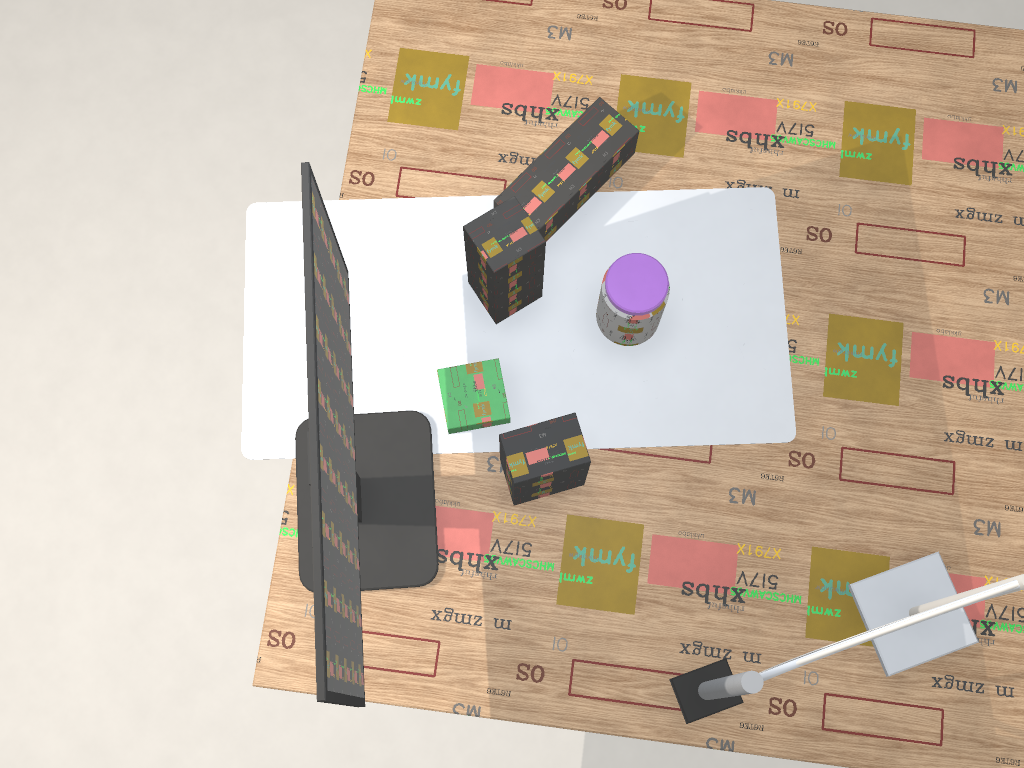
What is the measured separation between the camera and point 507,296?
5.233 ft

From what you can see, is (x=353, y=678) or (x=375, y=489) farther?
(x=375, y=489)

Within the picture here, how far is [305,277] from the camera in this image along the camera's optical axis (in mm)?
1213

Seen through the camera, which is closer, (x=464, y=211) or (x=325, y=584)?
(x=325, y=584)

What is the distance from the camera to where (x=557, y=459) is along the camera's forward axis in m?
1.479

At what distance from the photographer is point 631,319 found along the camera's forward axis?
5.105 ft

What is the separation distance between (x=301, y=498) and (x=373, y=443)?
0.364ft

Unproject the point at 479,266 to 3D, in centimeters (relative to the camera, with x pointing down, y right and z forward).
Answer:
(-13.9, -3.8, 154.7)

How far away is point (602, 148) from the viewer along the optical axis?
65.38 inches

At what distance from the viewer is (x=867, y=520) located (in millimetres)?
1612

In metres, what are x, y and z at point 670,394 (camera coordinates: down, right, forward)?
(0.013, 0.201, 1.652)

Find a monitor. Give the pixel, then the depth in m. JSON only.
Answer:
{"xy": [380, 475], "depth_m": 1.615}

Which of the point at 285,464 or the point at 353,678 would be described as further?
the point at 285,464

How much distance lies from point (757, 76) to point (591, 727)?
0.884 metres

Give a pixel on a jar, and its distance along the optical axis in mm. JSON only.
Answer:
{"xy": [632, 299], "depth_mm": 1541}

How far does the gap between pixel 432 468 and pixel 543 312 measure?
0.816 ft

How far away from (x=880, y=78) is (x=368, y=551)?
930 millimetres

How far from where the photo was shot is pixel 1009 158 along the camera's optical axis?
1736mm

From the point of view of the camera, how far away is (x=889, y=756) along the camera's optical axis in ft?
5.055
